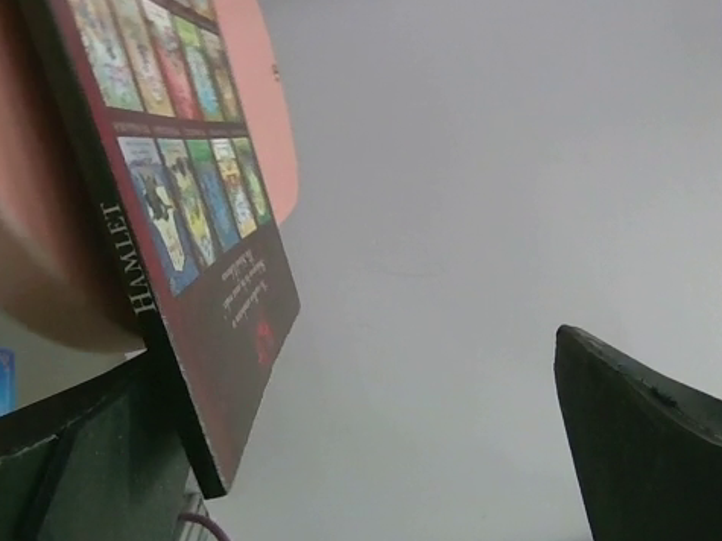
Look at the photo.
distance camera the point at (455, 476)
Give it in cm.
97.9

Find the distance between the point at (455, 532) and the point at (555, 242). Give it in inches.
20.8

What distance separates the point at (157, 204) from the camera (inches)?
4.8

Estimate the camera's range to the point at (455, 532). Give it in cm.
101.2

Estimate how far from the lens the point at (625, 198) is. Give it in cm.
83.4

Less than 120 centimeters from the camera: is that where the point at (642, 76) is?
Yes

